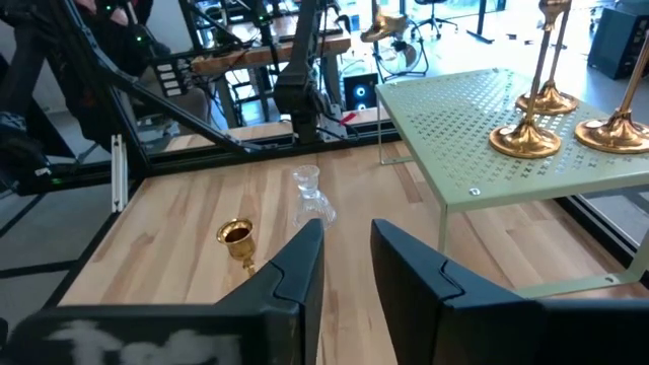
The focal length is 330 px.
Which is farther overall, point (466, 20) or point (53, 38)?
point (466, 20)

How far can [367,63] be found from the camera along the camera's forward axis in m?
2.870

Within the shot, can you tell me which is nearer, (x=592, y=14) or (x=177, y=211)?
(x=177, y=211)

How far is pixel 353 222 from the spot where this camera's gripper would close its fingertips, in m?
0.403

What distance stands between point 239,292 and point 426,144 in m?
0.347

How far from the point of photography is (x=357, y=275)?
1.395ft

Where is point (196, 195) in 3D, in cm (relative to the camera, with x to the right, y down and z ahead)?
(-24.0, 2.8, 62.8)

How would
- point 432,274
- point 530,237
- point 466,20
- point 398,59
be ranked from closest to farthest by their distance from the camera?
point 432,274
point 530,237
point 398,59
point 466,20

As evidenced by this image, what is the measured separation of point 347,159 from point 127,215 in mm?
426

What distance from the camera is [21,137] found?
2.189ft

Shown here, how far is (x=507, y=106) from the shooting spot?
427 mm

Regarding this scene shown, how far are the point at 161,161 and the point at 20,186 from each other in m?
0.303

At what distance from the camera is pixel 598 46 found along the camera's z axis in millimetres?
2973

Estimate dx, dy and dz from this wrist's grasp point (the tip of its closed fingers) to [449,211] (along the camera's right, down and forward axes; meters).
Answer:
(0.103, 0.009, 0.184)

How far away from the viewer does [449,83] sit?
0.520 metres

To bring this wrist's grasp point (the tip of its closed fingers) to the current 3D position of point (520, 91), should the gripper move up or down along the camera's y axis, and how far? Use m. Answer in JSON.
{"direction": "up", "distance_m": 0.143}

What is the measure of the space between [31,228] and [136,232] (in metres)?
0.244

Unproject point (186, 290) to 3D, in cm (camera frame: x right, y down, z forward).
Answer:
(-18.3, 14.7, 44.0)

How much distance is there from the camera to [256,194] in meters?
0.605

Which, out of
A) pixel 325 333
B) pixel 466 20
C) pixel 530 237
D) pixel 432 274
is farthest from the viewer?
pixel 466 20

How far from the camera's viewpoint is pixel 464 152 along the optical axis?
13.82 inches

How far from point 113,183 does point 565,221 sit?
765 mm

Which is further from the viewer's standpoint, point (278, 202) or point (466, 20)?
point (466, 20)

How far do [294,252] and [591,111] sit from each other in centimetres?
45.4

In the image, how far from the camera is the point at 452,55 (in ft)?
11.184

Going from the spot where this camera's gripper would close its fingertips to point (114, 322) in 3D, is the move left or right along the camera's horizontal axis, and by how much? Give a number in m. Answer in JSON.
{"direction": "left", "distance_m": 0.032}

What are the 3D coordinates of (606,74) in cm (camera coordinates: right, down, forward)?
(254.6, -94.9, 291.7)
